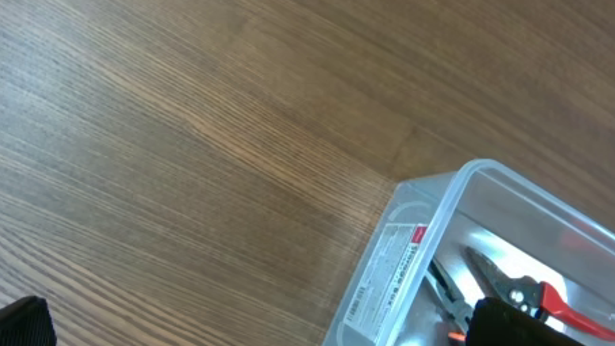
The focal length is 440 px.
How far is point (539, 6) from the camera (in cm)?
41.2
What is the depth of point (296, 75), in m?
0.353
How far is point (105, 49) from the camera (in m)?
0.322
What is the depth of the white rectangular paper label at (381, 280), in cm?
29.2
